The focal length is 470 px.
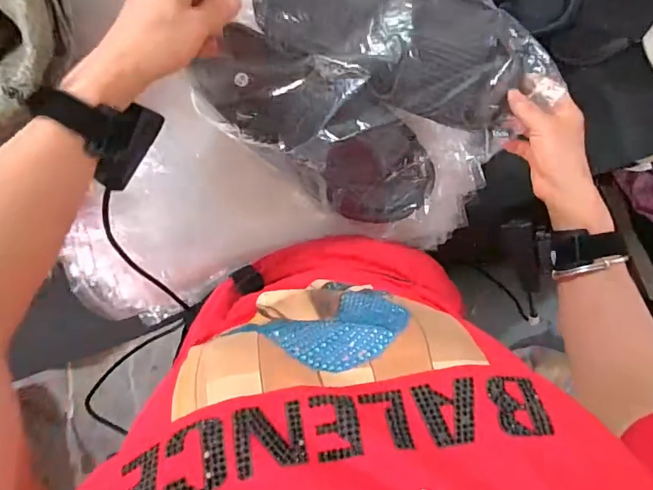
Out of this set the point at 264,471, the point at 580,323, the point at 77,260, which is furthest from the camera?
the point at 77,260

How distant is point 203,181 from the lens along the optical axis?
500 mm

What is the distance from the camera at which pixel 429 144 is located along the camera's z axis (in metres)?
0.50

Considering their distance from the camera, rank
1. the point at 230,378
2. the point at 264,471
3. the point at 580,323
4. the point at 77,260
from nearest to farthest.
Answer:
the point at 264,471 → the point at 230,378 → the point at 580,323 → the point at 77,260

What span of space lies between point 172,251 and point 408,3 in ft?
1.09

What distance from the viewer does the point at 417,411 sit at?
20.0cm

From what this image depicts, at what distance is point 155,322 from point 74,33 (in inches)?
11.86

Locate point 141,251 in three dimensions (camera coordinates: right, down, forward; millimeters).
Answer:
(-186, 7, 491)

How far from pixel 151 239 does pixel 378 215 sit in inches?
9.15

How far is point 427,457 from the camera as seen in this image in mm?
188

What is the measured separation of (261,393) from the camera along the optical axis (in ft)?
0.66

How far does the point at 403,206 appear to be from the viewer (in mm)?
473

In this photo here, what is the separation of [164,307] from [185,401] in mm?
367

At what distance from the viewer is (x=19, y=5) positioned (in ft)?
1.09

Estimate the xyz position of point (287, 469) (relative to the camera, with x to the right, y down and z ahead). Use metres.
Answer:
(-0.014, 0.086, 0.185)

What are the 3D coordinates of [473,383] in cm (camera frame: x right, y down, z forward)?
(6.4, 6.0, 20.3)

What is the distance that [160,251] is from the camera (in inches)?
19.56

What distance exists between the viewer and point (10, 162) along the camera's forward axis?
0.29 metres

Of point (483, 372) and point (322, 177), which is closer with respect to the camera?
point (483, 372)

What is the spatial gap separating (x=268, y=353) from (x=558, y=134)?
1.130 ft

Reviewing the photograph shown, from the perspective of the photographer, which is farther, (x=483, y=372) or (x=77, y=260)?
(x=77, y=260)

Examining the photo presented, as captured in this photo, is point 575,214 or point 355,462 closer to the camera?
point 355,462

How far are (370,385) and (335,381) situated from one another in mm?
15
